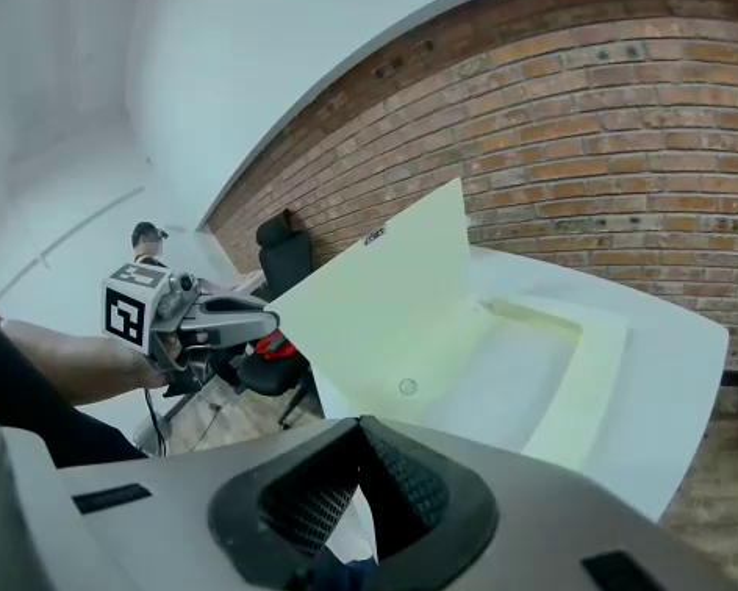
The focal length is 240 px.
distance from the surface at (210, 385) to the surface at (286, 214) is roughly 7.5 ft
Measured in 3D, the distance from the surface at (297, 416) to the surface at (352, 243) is 3.8 ft.
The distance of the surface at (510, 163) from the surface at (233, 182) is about 5.1 ft.
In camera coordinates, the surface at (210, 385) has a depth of 7.6 ft.
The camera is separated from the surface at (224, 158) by 3.7 ft.
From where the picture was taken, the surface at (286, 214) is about 4.3 ft away.
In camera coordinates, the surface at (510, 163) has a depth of 2.0 ft.
